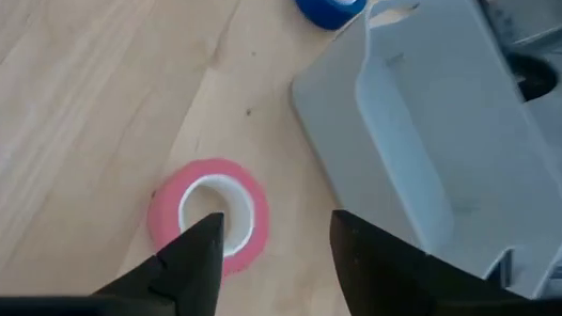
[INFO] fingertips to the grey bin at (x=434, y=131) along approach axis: 7.8in
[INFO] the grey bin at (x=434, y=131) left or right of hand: Right
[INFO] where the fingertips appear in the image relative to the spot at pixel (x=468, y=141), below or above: Below
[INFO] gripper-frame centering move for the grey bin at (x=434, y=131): 6.2in to the right / 0.9in down
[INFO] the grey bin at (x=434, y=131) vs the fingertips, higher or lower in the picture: Higher
